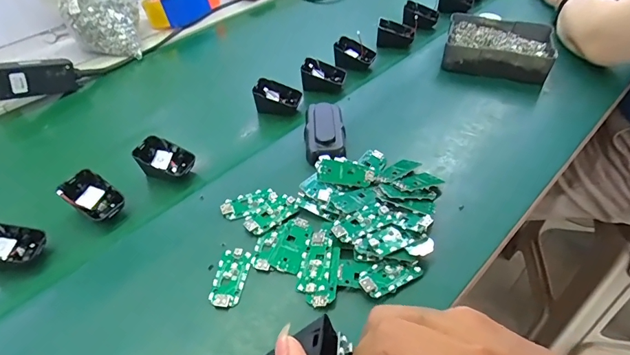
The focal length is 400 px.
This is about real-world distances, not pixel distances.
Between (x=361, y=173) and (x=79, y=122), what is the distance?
541 millimetres

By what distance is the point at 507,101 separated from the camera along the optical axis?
0.603 m

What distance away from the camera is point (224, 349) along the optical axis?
0.353 m

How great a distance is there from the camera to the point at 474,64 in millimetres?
640

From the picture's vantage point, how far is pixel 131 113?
2.562 ft

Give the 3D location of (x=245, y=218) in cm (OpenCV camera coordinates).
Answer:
(-7.7, 4.5, 44.9)

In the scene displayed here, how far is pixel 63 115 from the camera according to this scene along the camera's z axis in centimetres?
70.5

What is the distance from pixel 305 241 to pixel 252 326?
101mm

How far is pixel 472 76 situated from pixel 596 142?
27.9cm

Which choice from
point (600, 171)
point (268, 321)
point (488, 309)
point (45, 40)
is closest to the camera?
point (268, 321)

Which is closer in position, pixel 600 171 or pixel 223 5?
pixel 600 171

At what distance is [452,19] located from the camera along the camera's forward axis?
69.2 cm

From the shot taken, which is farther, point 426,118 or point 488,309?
point 488,309

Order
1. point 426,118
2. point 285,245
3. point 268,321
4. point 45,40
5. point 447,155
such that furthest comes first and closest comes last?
point 45,40
point 426,118
point 447,155
point 285,245
point 268,321

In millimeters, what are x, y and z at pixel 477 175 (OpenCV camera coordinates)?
(197, -3, 489)

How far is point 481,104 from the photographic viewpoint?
59.7 centimetres

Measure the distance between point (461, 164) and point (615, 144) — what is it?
0.400 metres

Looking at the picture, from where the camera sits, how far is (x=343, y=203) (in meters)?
0.449

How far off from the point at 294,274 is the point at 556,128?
42.2cm

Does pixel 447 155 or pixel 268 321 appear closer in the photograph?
pixel 268 321

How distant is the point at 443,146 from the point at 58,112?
639mm

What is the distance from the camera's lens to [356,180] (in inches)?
18.70

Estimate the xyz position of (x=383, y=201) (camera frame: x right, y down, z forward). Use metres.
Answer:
(0.074, 0.026, 0.439)
